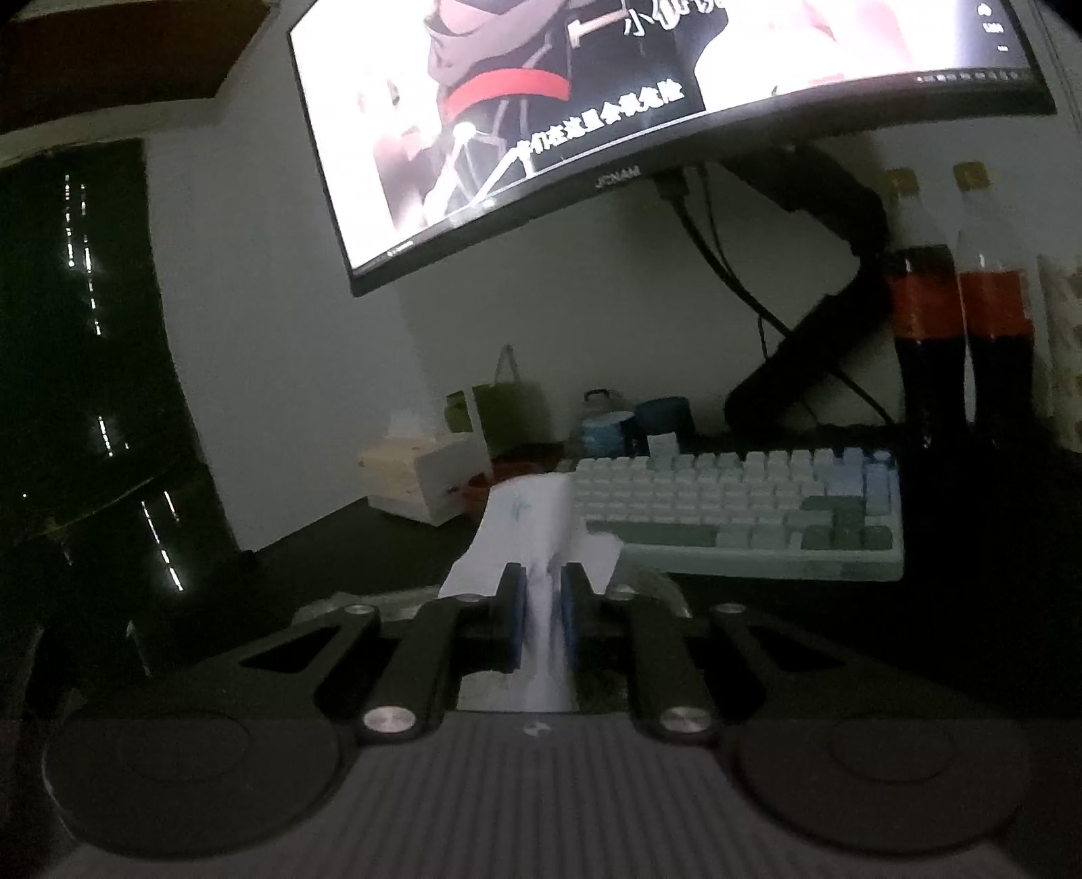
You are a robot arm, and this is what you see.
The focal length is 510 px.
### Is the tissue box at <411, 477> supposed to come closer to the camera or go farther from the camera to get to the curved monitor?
closer

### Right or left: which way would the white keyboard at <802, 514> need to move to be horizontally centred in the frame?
left

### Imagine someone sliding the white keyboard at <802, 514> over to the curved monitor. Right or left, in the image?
left

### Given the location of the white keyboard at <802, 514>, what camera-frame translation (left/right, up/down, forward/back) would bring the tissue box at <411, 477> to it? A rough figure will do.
29 cm right / 1 cm down / 21 cm back

